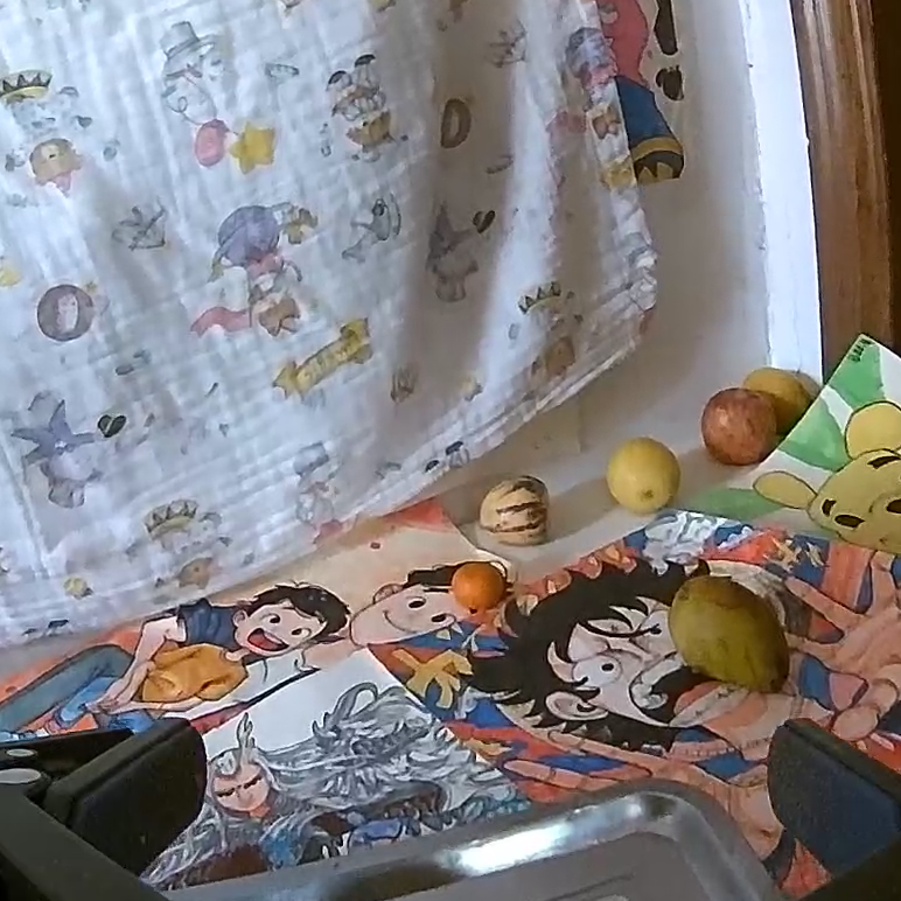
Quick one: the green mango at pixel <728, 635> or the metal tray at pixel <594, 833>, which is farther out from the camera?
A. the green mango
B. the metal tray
A.
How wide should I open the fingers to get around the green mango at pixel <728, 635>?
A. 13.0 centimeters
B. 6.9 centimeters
B.
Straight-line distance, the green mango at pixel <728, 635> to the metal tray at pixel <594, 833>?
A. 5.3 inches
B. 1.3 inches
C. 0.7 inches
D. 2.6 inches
A.
